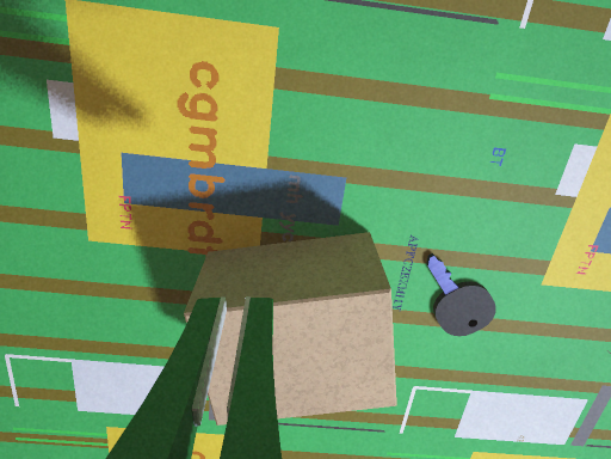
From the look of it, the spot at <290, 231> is one hundred seventy millimetres from the camera.
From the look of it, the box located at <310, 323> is one hundred thirty-six millimetres from the camera.
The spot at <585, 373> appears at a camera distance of two hundred five millimetres.
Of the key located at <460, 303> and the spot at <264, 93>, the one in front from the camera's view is the spot at <264, 93>.
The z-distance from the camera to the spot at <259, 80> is one hundred forty-seven millimetres.
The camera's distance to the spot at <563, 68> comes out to one hundred forty-seven millimetres.
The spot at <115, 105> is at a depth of one hundred forty-nine millimetres.
